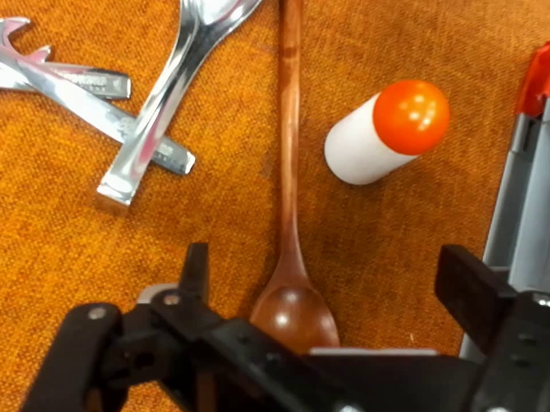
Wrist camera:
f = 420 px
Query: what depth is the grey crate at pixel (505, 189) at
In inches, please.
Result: It's 9.2 in away.
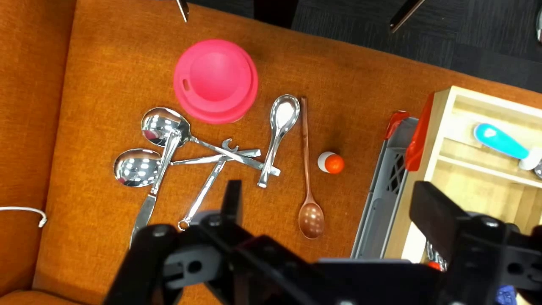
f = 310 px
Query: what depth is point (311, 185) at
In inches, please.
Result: It's 20.7 in away.
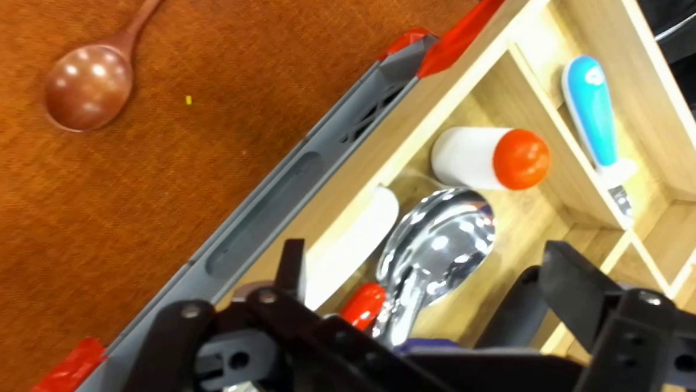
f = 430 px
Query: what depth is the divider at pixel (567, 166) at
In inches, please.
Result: It's 10.1 in away.
